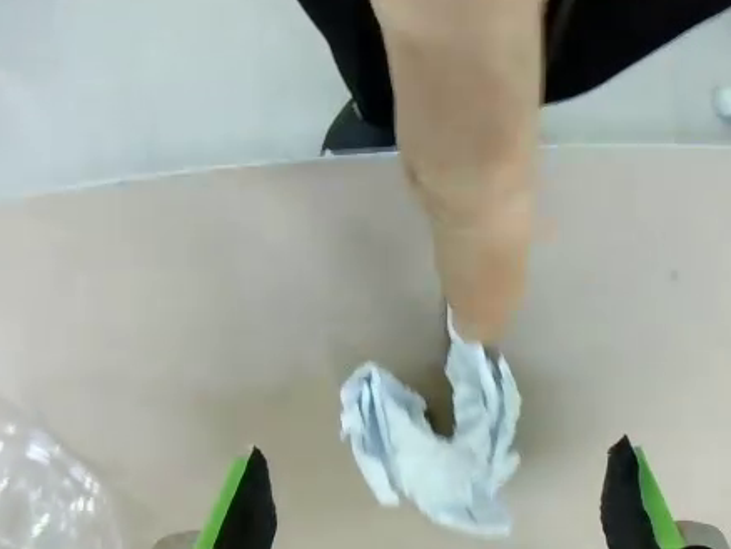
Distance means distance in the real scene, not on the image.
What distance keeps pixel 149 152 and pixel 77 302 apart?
0.898 metres

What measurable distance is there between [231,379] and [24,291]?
0.086 meters

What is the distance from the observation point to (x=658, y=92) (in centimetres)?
96.7

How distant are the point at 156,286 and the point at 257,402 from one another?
5.3 centimetres

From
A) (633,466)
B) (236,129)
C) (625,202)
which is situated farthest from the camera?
(236,129)

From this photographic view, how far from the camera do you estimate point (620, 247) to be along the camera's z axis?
196mm

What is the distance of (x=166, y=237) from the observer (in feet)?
0.650

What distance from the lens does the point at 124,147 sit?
1.021 m

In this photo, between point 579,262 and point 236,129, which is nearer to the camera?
point 579,262

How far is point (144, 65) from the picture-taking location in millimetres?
1018

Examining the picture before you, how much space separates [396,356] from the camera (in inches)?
7.81

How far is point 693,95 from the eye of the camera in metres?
0.964

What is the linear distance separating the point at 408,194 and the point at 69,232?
12.0cm

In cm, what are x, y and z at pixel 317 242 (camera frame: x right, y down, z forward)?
(-1.6, -1.0, 19.7)

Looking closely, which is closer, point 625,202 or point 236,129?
point 625,202

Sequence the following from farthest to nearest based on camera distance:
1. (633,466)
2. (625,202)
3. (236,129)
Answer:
(236,129)
(625,202)
(633,466)

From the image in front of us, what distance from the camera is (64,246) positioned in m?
0.199

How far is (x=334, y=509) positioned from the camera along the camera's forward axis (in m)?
0.201

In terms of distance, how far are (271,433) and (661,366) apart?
140mm

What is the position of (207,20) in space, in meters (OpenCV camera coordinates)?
(-0.290, -0.462, 1.012)

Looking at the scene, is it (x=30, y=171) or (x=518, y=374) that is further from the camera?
(x=30, y=171)

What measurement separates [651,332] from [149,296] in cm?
17.6

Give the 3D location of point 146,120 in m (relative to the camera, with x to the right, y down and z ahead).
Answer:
(-0.396, -0.278, 1.019)
